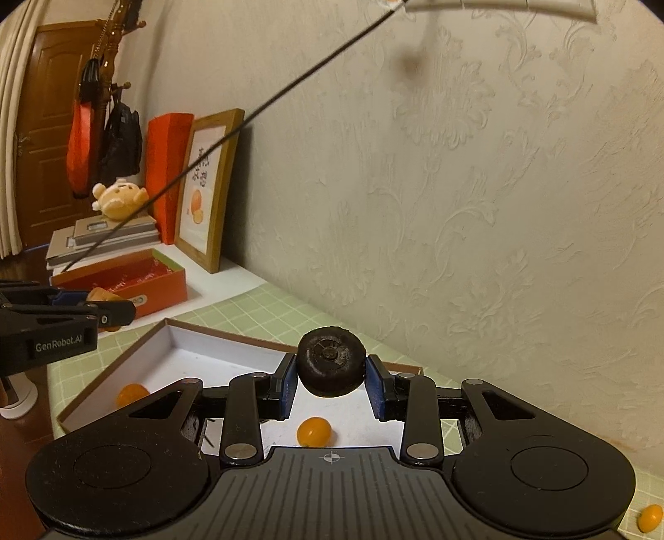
### Given the point at (x=556, y=390) and the point at (x=82, y=194), return the one closer to the camera. Answer in a sentence.
The point at (x=556, y=390) is the nearer one.

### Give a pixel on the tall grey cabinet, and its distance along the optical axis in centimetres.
I can't answer that: there isn't a tall grey cabinet in the photo.

### Tell me the distance from the viewpoint to the point at (x=164, y=221). Measure in centimetres. Answer in a sentence.
I'd estimate 75.9 centimeters.

### Point to the dark round dried fruit, then give the depth in centimetres.
(x=331, y=362), 13.4 centimeters

